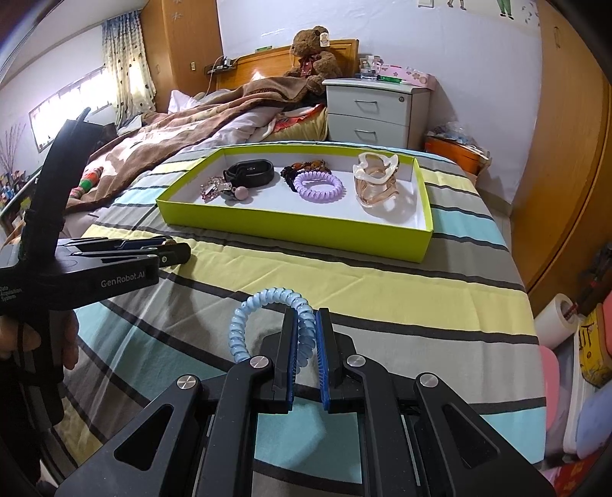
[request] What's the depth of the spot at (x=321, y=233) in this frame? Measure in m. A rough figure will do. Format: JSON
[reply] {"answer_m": 0.18}
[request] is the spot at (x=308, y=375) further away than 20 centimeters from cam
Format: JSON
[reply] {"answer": false}
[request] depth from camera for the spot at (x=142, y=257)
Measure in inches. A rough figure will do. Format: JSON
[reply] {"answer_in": 5}
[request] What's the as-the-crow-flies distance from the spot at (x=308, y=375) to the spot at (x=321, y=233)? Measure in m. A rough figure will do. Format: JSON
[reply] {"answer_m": 0.11}
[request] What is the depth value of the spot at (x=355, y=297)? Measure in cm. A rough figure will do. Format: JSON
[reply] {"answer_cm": 16}
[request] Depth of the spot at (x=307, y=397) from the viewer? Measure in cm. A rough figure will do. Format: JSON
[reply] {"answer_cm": 12}
